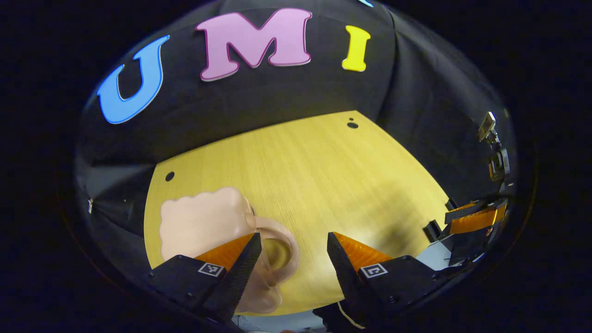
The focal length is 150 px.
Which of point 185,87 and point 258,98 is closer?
point 185,87

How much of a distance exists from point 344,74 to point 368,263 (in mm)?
625

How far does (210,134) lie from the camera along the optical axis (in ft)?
1.528

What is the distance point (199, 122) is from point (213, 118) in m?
0.053

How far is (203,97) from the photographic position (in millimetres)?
333

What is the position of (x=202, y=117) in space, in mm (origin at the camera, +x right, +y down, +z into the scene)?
(-307, -192, 391)

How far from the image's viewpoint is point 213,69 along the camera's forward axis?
0.270 m

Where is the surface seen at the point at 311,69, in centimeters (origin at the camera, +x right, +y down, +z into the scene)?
(5.3, -37.5, 38.6)

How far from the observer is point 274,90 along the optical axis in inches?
16.51

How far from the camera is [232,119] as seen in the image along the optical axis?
0.455m

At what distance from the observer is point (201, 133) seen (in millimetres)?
441

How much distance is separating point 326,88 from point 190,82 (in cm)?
46.9

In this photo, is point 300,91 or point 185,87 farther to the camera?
point 300,91

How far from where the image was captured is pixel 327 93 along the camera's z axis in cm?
50.5

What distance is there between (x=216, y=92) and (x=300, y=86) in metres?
0.279

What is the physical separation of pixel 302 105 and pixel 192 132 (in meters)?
0.427

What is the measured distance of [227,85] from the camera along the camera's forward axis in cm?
33.8

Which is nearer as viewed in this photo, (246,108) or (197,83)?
(197,83)

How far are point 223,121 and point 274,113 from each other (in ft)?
0.610

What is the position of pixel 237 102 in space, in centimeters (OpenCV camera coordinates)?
(-18.5, -24.1, 40.7)

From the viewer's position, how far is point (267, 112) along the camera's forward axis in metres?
0.489
